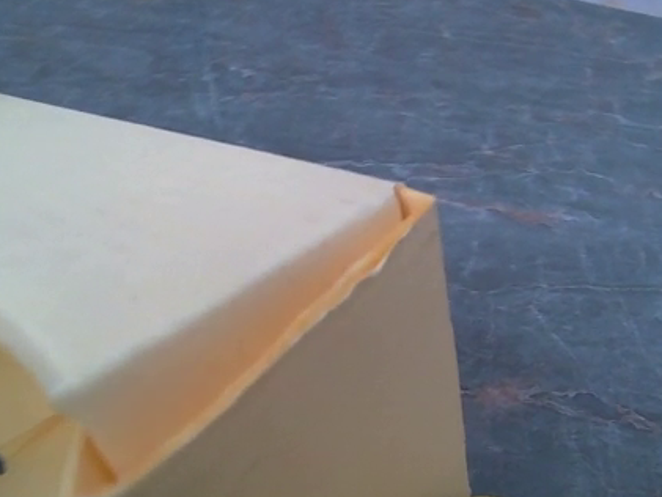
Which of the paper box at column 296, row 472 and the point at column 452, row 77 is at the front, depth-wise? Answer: the paper box at column 296, row 472
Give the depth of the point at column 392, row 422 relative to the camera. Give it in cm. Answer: 7.2 cm
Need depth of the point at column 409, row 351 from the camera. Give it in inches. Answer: 2.9 in
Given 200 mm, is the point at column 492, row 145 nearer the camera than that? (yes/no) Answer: no
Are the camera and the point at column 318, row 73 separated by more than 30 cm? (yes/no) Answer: yes
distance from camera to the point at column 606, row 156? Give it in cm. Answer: 30.4 cm
